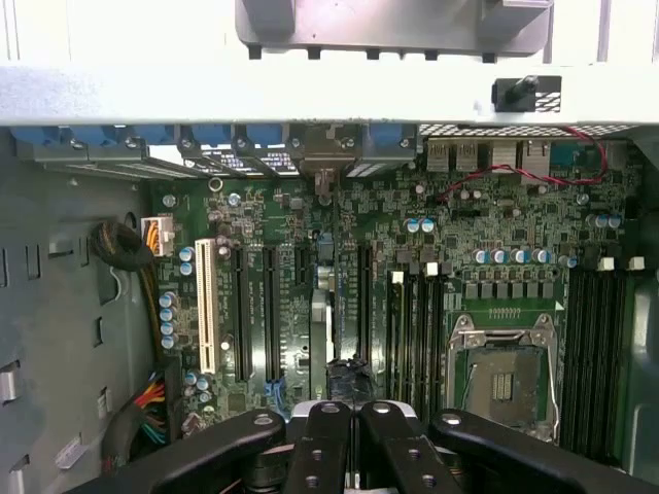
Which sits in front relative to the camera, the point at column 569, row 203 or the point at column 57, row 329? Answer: the point at column 57, row 329
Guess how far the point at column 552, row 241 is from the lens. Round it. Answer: 27 cm
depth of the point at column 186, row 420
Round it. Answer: 27 cm
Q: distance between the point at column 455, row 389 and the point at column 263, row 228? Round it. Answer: 17 cm
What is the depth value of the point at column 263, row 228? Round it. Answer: 26 cm
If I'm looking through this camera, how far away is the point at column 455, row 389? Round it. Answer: 28 cm
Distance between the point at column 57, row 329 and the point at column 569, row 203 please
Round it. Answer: 30 cm
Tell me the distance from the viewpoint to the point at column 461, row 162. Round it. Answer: 25 cm
